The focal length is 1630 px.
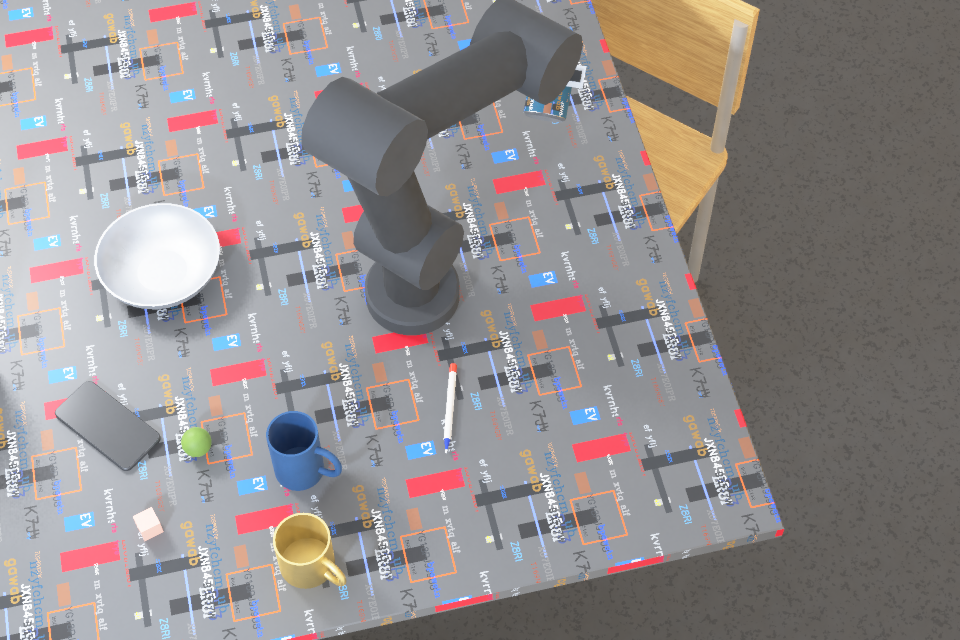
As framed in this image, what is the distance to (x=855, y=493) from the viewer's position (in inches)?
129.86

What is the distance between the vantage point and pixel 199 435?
2.291m

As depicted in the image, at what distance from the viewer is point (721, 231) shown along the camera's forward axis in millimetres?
3644

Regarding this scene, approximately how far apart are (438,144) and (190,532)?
2.489 ft

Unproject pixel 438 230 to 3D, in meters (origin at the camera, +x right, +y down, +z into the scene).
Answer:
(-0.058, -0.125, 2.272)

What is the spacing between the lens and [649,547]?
2244mm

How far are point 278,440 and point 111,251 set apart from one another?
1.439 feet

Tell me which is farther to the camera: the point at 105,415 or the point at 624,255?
the point at 624,255

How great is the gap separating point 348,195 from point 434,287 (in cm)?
26.1

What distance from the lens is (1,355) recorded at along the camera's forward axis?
241.0cm

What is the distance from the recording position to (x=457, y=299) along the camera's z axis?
2.432 meters

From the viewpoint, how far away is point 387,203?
213.0 cm

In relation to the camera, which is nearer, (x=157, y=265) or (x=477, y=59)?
(x=477, y=59)

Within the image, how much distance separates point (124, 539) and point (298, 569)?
0.885 ft

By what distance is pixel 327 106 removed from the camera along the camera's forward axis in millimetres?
2004

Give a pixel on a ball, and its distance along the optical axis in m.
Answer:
[196,442], 2.287 m

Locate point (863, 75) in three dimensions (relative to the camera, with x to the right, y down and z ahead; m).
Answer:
(0.916, -0.584, 3.884)

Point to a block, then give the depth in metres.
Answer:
(148, 524), 2.233 metres

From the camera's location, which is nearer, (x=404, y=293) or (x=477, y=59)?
(x=477, y=59)
